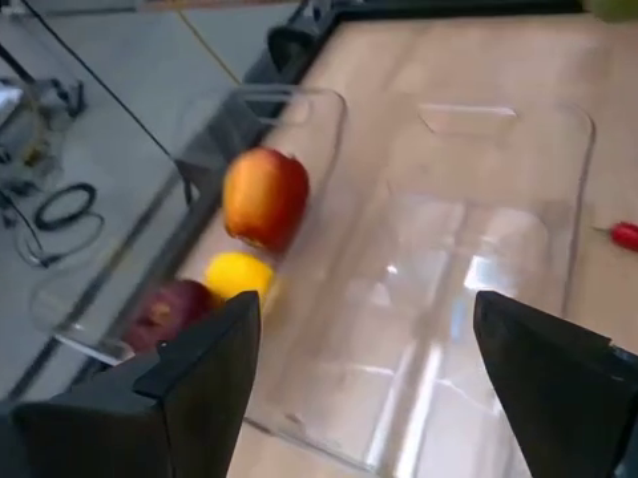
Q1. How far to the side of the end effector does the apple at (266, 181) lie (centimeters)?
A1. Approximately 6.5 cm left.

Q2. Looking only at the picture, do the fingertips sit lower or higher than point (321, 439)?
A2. In the picture, the fingertips appear higher than point (321, 439).

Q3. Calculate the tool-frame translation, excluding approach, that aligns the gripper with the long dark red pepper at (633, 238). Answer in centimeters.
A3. Go 21.2 cm right and 4.8 cm down.

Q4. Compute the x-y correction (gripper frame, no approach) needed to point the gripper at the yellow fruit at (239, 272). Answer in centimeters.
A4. Move the gripper 8.3 cm left and 8.4 cm down.

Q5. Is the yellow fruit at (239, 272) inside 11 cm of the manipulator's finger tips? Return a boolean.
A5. false

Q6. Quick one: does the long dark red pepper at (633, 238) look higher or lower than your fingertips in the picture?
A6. In the picture, the long dark red pepper at (633, 238) appears higher than the fingertips.

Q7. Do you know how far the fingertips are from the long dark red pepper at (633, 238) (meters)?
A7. Something like 0.296 m.

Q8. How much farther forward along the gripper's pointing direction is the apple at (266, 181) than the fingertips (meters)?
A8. Something like 0.263 m.

